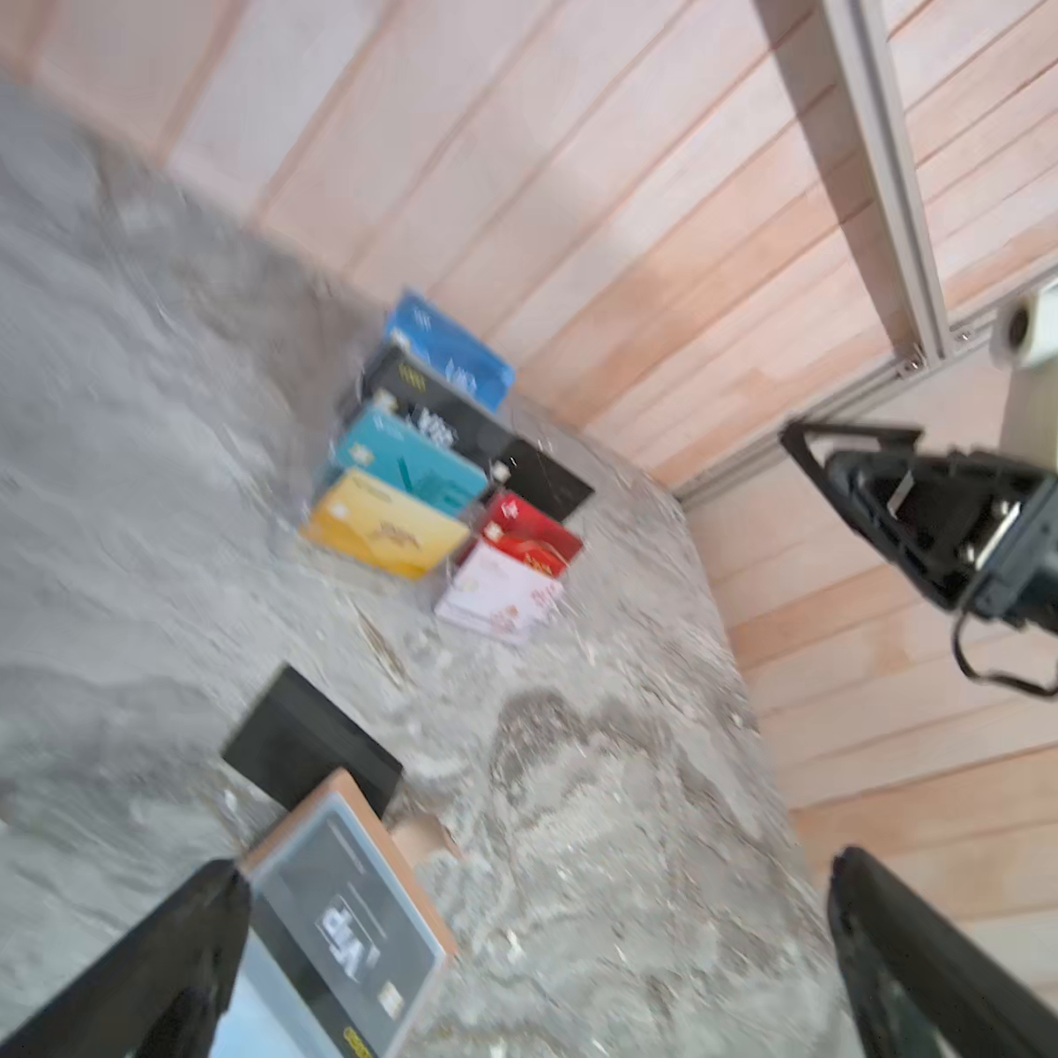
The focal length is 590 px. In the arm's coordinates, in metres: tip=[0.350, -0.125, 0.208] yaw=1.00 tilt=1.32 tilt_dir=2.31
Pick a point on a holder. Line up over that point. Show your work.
Holder: pixel (336, 906)
Going straight down, the gripper lands at: (92, 1020)
Gap right in the picture ≈ 0.076 m
Gap up in the picture ≈ 0.043 m
Picture right, in the arm's axes = (cos(yaw), sin(yaw)) = (cos(1.00), sin(1.00)) = (0.540, 0.841)
Picture up, in the arm's axes = (-sin(yaw), cos(yaw)) = (-0.841, 0.540)
Move = gap right · picture right + gap up · picture up = 0.076 · (0.540, 0.841) + 0.043 · (-0.841, 0.540) = (0.005, 0.087) m
New position = tip + move = (0.350, -0.125) + (0.005, 0.087) = (0.355, -0.038) m
Distance to move = √(0.005² + 0.087²) = 0.087 m
Lined up already (within 0.02 m)? 0.087 ≥ 0.02, so no
